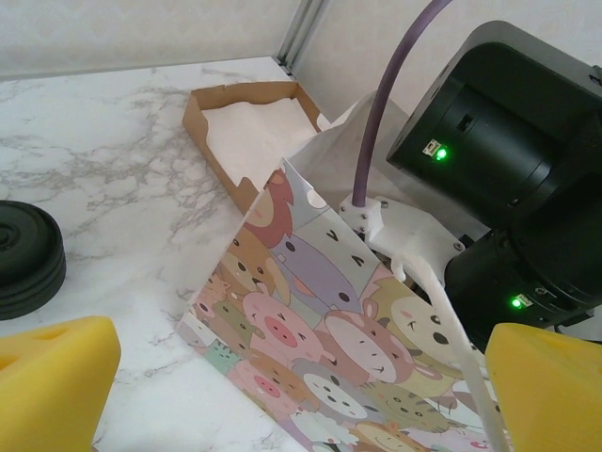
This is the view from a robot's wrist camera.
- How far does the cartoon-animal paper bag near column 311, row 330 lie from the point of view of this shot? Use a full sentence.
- In this image, the depth of the cartoon-animal paper bag near column 311, row 330 is roughly 22.5 cm.
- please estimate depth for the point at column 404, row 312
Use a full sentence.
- The distance between the lens and the point at column 404, row 312 is 17.1 cm.
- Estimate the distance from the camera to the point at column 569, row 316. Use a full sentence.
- Along the camera's viewing axis, the point at column 569, row 316 is 16.0 cm out.
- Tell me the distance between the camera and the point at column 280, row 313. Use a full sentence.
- The range from the camera to the point at column 280, row 313 is 23.5 cm.
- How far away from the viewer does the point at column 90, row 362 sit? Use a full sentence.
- The camera is separated from the point at column 90, row 362 by 8.3 cm.
